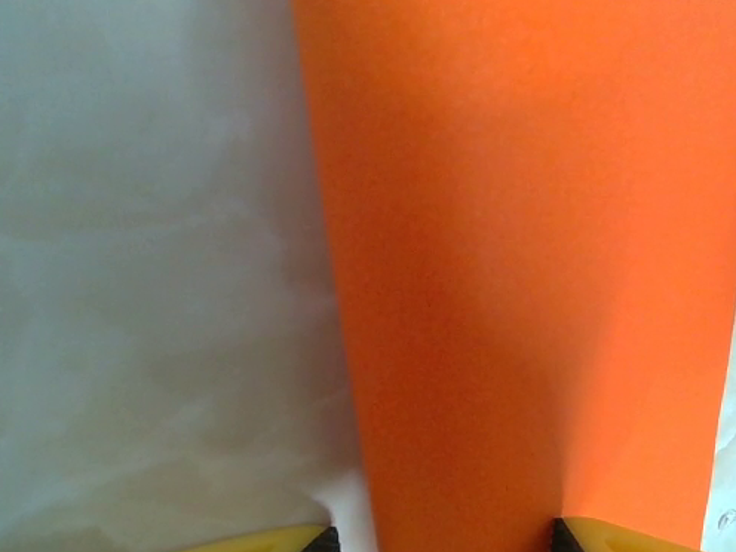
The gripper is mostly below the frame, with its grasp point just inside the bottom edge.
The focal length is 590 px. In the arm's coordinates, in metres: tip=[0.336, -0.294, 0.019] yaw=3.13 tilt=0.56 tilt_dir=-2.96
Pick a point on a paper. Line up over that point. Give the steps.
Paper: at (531, 266)
Spot straight below the gripper: (436, 541)
Error right in the picture ≈ 0.017 m
Error up in the picture ≈ 0.043 m
Picture right, in the arm's axes = (cos(yaw), sin(yaw)) = (cos(3.13), sin(3.13)) = (-1.000, 0.012)
Picture up, in the arm's axes = (-sin(yaw), cos(yaw)) = (-0.012, -1.000)
Move = error right · picture right + error up · picture up = 0.017 · (-1.000, 0.012) + 0.043 · (-0.012, -1.000) = (-0.018, -0.043) m
New position = tip + move = (0.336, -0.294) + (-0.018, -0.043) = (0.318, -0.337) m
Distance to move = √((-0.018)² + (-0.043)²) = 0.047 m
Lined up before the move (within 0.02 m)? 0.047 ≥ 0.02, so no
